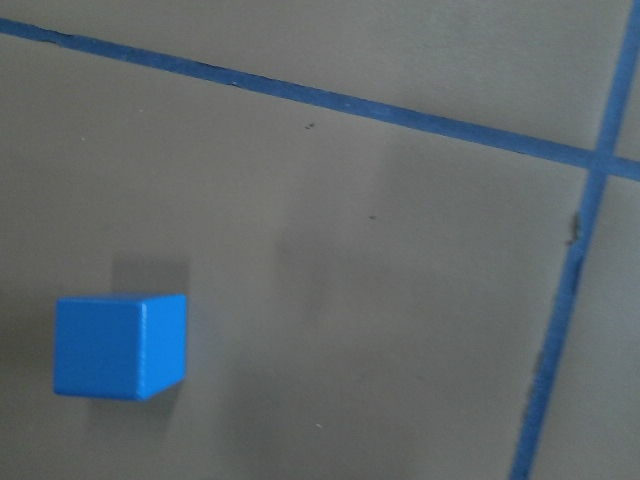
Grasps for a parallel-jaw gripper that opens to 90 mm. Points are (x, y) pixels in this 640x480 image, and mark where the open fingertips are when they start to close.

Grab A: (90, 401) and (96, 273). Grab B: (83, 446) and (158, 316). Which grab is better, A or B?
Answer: A

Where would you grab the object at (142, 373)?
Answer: [[96, 406], [163, 270]]

